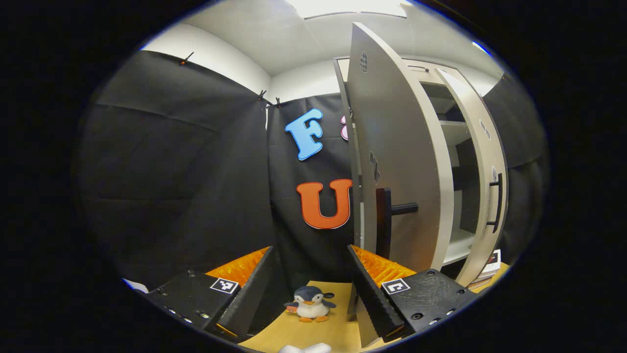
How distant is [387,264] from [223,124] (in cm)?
83.8

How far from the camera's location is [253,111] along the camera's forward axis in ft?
2.80

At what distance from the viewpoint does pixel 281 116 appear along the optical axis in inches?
39.94

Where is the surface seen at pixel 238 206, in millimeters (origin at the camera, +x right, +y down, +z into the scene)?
(-368, 159, 700)

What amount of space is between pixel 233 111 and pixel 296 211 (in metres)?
0.75

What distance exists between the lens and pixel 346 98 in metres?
0.36

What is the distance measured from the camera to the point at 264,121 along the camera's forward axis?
957 mm

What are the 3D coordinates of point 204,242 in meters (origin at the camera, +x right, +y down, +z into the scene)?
(-0.462, 0.314, 0.492)

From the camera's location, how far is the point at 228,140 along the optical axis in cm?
68.3

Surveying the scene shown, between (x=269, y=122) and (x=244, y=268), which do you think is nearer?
(x=244, y=268)

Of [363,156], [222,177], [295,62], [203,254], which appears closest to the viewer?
[363,156]

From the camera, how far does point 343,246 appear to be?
84.2 cm

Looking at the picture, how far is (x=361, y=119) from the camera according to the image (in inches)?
11.92

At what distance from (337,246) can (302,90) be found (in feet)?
4.70

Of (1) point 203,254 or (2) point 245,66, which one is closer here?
(1) point 203,254

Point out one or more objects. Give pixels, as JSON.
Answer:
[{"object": "plush penguin", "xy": [310, 304]}]

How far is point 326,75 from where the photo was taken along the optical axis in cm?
119.1

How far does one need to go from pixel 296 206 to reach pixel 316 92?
1.05 metres
